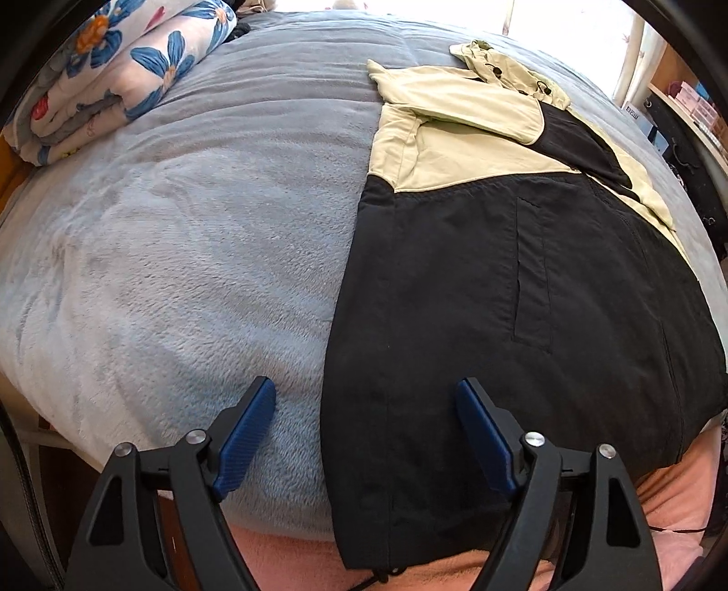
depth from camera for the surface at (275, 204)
17.4 centimeters
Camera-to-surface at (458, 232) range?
16.7 centimeters
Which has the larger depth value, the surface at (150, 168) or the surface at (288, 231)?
the surface at (150, 168)
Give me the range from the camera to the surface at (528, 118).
25.8 centimeters
